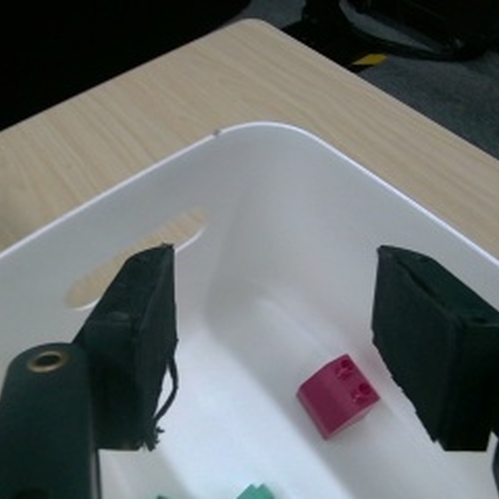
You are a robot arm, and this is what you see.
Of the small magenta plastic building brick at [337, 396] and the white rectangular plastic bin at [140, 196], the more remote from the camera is the small magenta plastic building brick.
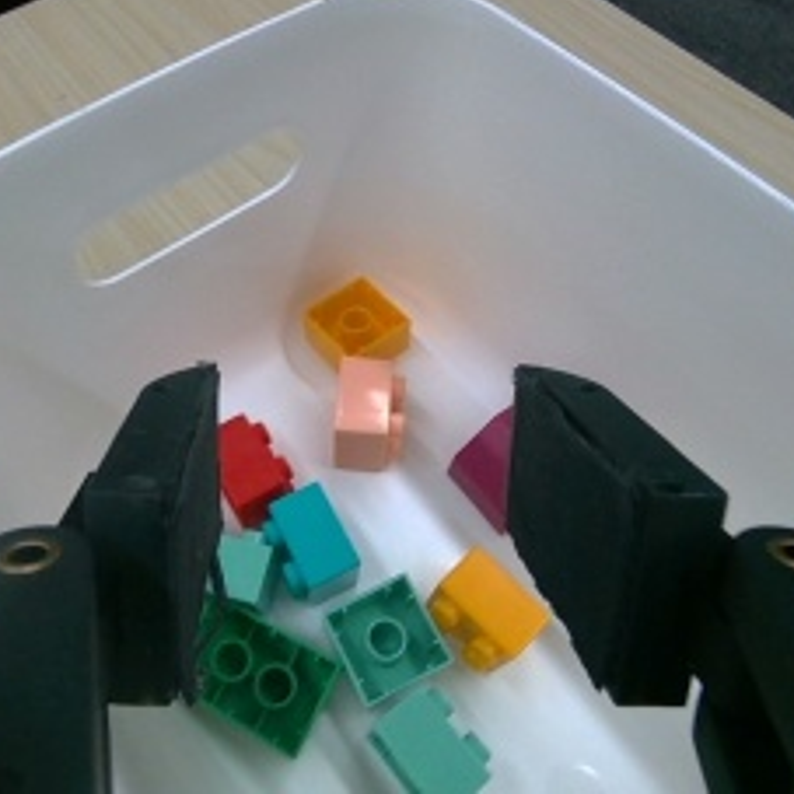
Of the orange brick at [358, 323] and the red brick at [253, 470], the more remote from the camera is the orange brick.
